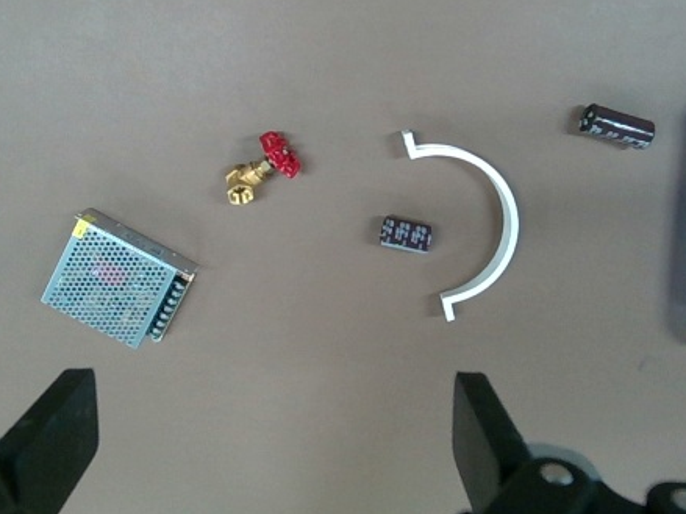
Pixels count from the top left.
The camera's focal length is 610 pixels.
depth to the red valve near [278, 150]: 58.5 cm
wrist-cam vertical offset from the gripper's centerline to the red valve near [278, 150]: Up 5.0 cm
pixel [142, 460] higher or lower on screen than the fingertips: Lower
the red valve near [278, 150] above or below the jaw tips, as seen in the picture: Above
